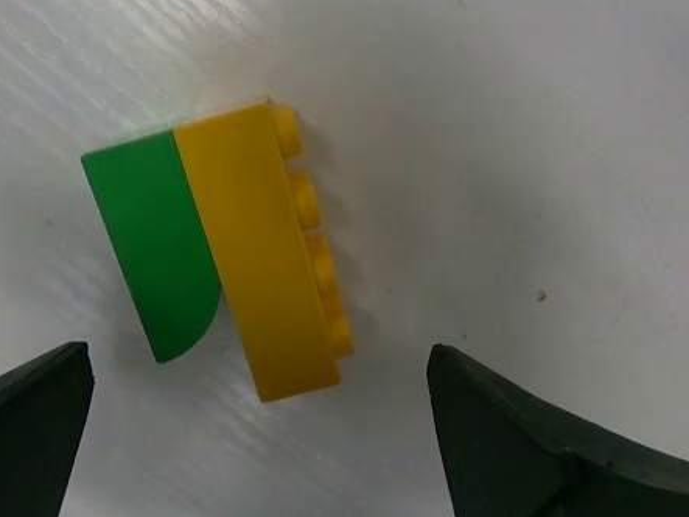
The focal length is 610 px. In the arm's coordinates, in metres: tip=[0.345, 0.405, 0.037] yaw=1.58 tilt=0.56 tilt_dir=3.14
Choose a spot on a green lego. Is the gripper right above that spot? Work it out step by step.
Green lego: at (140, 190)
Spot straight below the gripper: (257, 358)
Gap right in the picture ≈ -0.022 m
Gap up in the picture ≈ 0.043 m
Picture right, in the arm's axes = (cos(yaw), sin(yaw)) = (cos(1.58), sin(1.58)) = (-0.009, 1.000)
Picture up, in the arm's axes = (-sin(yaw), cos(yaw)) = (-1.000, -0.009)
Move = gap right × picture right + gap up × picture up = -0.022 × (-0.009, 1.000) + 0.043 × (-1.000, -0.009) = (-0.043, -0.022) m
New position = tip + move = (0.345, 0.405) + (-0.043, -0.022) = (0.302, 0.383) m
Length of the move = √((-0.043)² + (-0.022)²) = 0.048 m
Lined up (within 0.02 m)? 0.048 ≥ 0.02, so no
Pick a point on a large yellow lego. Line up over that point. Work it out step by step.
Large yellow lego: at (258, 211)
Spot straight below the gripper: (257, 358)
Gap right in the picture ≈ 0.001 m
Gap up in the picture ≈ 0.040 m
Picture right, in the arm's axes = (cos(yaw), sin(yaw)) = (cos(1.58), sin(1.58)) = (-0.009, 1.000)
Picture up, in the arm's axes = (-sin(yaw), cos(yaw)) = (-1.000, -0.009)
Move = gap right × picture right + gap up × picture up = 0.001 × (-0.009, 1.000) + 0.040 × (-1.000, -0.009) = (-0.040, 0.001) m
New position = tip + move = (0.345, 0.405) + (-0.040, 0.001) = (0.305, 0.406) m
Length of the move = √((-0.040)² + 0.001²) = 0.040 m
Lined up before the move (within 0.02 m)? 0.040 ≥ 0.02, so no
